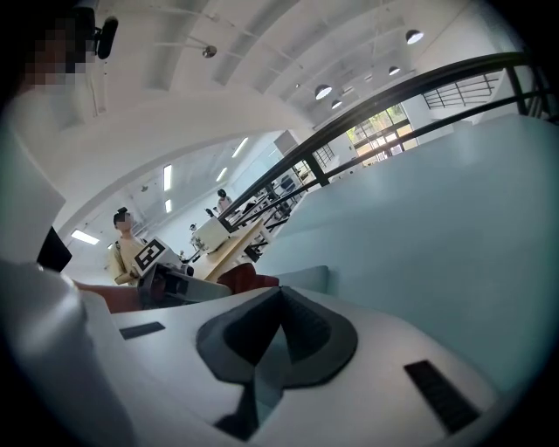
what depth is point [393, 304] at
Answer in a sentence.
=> The camera is 10.7 centimeters from point [393, 304].
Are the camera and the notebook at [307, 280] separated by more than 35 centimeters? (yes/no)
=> No
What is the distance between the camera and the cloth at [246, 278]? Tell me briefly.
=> Around 16.5 centimeters.
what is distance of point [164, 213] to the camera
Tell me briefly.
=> Looks like 430.5 centimeters.
